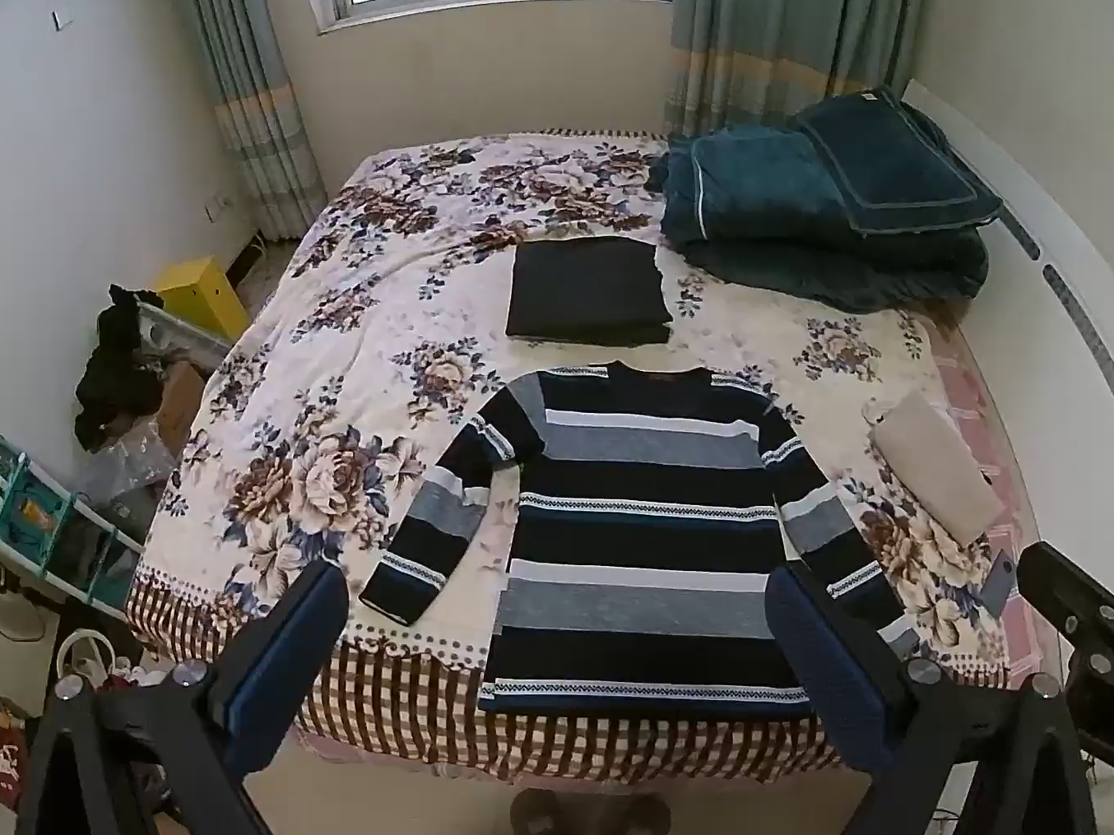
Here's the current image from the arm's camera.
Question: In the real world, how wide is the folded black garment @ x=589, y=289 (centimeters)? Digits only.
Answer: 30.5

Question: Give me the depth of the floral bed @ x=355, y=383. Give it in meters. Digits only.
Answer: 0.954

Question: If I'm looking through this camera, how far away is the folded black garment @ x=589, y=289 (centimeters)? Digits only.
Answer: 96.9

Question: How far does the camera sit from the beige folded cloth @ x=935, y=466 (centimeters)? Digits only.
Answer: 79.1

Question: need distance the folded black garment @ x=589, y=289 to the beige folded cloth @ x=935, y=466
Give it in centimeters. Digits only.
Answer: 78.6

